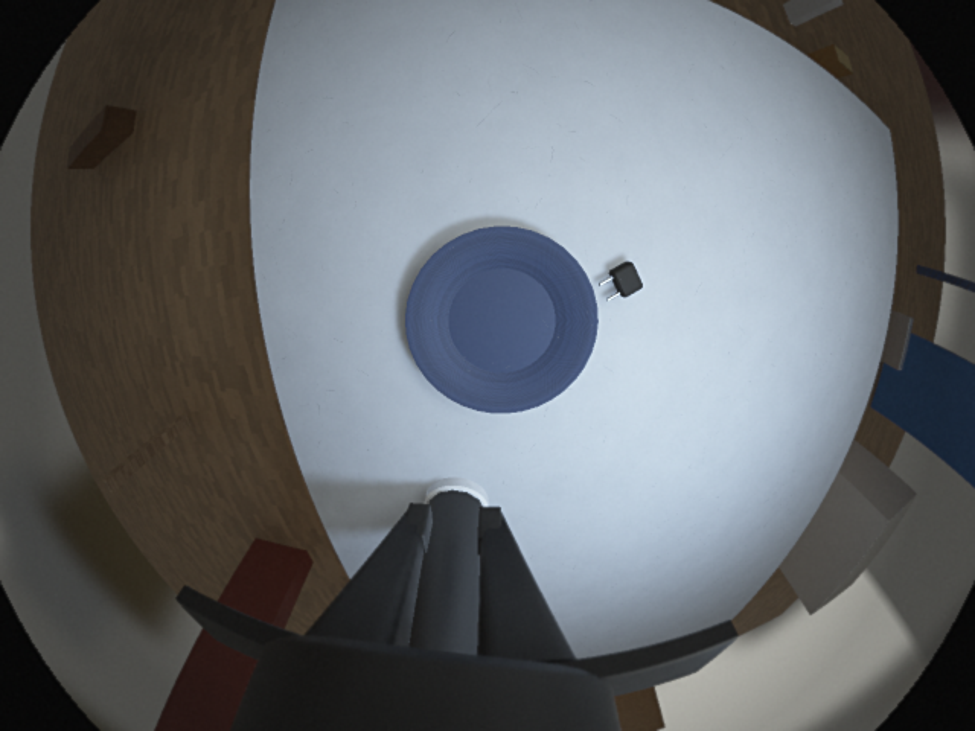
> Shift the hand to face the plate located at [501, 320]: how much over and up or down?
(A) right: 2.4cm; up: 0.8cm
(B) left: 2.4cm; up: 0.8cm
(A)
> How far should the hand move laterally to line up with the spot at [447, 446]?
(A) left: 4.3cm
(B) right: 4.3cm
(A)
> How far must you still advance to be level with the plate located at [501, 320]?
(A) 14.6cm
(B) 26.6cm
(B)
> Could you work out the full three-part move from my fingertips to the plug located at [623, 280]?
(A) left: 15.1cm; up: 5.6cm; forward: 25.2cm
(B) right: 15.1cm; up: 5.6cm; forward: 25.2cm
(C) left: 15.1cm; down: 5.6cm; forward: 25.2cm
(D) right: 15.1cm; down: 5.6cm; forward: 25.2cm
(B)
